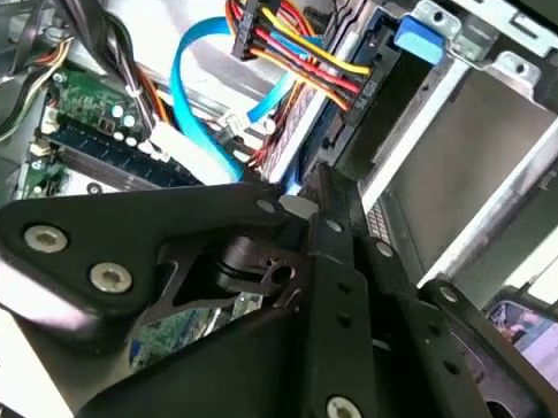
Prompt: What's the depth of point x=98, y=120 in this frame?
a: 9 cm
b: 14 cm
c: 33 cm
d: 22 cm
Response: c

Prompt: How far is point x=443, y=160 from me, looking through this camera?
a: 48 cm
b: 28 cm
Response: b

Prompt: Report the depth value at point x=403, y=278.
a: 30 cm
b: 12 cm
c: 19 cm
d: 7 cm
Response: b

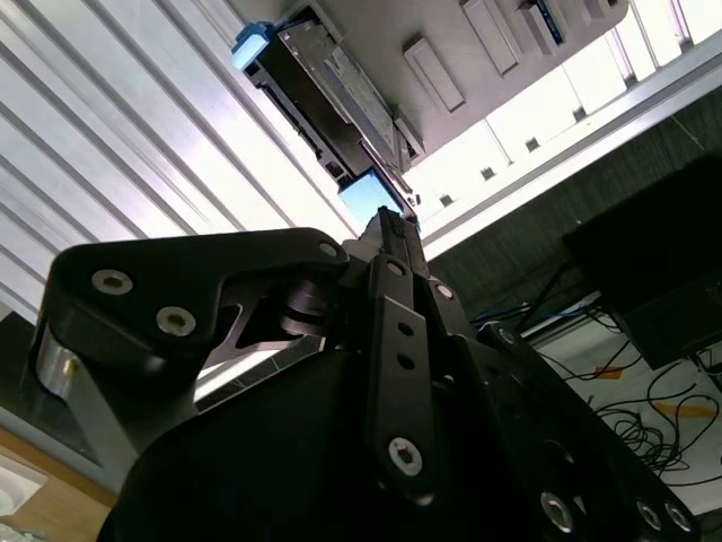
Prompt: What's the depth of point x=678, y=339 in this frame?
a: 104 cm
b: 64 cm
c: 169 cm
d: 39 cm
Response: a

Prompt: How far is point x=50, y=159 from me, looking through this camera?
a: 4 cm
b: 8 cm
c: 37 cm
d: 17 cm
Response: c

Prompt: Report the depth value at point x=56, y=104.
a: 21 cm
b: 56 cm
c: 34 cm
d: 13 cm
Response: c

